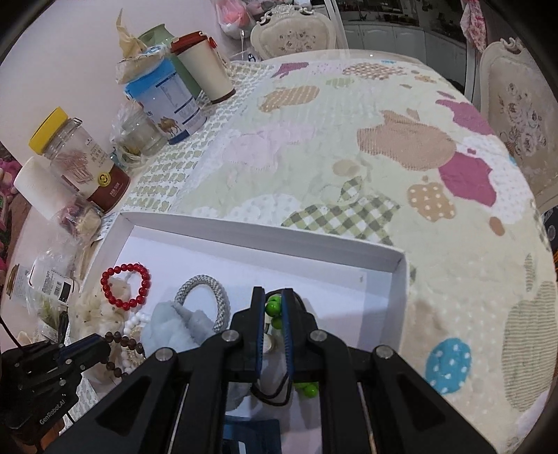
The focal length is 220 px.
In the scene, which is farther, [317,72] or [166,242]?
[317,72]

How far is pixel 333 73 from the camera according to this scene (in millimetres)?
338

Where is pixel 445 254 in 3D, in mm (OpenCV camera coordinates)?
(136, 12, 123)

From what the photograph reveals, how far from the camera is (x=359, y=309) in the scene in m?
0.129

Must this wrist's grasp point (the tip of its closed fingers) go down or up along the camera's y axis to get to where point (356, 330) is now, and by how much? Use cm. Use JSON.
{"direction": "down", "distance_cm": 2.4}

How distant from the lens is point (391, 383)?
0.150ft

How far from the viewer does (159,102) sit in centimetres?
29.5

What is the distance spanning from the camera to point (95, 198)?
32.6 centimetres

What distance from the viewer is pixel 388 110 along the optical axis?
223 mm

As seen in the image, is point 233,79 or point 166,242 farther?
point 233,79

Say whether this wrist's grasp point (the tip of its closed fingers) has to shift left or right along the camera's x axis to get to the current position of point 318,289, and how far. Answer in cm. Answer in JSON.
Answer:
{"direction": "right", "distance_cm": 3.4}

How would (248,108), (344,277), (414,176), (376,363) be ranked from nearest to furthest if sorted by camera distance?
(376,363) → (344,277) → (414,176) → (248,108)

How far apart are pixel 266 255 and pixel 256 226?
0.031m

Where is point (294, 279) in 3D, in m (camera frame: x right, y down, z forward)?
(0.019, 0.030, 0.156)

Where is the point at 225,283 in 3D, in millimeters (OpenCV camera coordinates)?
(-37, 38, 173)

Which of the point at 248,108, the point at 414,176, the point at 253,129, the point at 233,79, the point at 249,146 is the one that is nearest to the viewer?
the point at 414,176

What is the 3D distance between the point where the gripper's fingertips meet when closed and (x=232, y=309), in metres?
0.047

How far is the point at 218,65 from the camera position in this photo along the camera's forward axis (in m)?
0.352

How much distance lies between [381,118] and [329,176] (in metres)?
0.131

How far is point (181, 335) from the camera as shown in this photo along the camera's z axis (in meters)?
0.109

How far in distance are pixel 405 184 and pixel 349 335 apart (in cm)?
14.1

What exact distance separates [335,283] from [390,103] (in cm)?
28.1

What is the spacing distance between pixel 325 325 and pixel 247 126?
0.299 meters

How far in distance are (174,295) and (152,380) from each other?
5.85 inches

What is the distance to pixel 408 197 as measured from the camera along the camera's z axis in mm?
157

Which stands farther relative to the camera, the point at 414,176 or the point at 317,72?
the point at 317,72

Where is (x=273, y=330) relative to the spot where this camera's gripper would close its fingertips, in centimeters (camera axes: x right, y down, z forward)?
(0.1, 2.8, 1.2)
